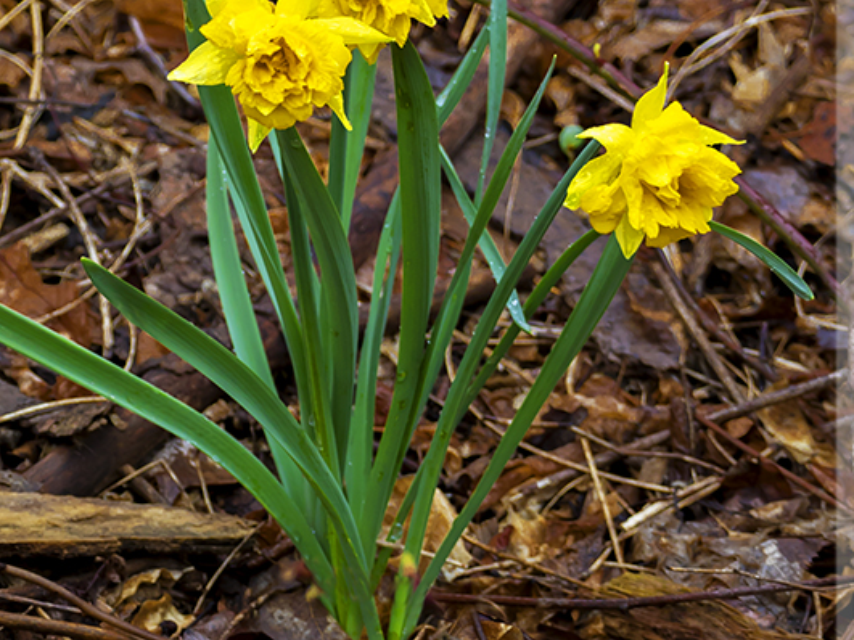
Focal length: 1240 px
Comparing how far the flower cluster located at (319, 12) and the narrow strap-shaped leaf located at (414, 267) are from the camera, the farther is the narrow strap-shaped leaf.
